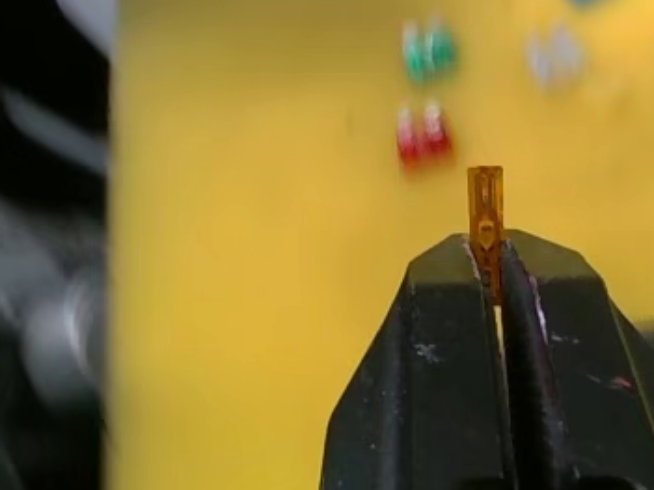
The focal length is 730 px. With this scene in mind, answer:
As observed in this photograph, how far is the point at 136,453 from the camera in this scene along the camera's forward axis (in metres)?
0.233

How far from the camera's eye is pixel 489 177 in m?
0.105

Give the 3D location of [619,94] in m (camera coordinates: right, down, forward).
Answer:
(0.091, -0.047, 0.215)

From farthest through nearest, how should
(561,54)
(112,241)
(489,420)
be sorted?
1. (112,241)
2. (561,54)
3. (489,420)

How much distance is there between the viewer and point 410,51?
24.8 cm

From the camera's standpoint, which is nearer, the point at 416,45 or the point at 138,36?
the point at 416,45

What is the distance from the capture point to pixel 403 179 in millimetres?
234

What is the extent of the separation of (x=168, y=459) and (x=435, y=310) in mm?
176

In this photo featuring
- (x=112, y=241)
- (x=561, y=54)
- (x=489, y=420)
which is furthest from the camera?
(x=112, y=241)

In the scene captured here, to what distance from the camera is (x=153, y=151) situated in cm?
27.7

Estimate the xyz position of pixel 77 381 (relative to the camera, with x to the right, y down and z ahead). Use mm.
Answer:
(-122, 67, 385)

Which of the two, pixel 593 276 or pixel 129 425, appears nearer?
pixel 593 276

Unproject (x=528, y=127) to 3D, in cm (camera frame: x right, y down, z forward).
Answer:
(6.4, -3.7, 22.4)

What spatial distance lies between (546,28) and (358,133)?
7.3cm

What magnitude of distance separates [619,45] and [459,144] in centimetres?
6.1

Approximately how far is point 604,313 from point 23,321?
39.0 centimetres

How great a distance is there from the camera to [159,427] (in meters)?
0.234

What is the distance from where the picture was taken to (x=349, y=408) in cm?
6.7

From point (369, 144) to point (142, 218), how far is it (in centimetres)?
8.6

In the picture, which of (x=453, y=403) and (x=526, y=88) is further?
(x=526, y=88)

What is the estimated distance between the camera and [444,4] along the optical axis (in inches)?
9.95

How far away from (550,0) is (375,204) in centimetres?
9.2

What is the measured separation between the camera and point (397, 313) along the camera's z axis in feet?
0.243
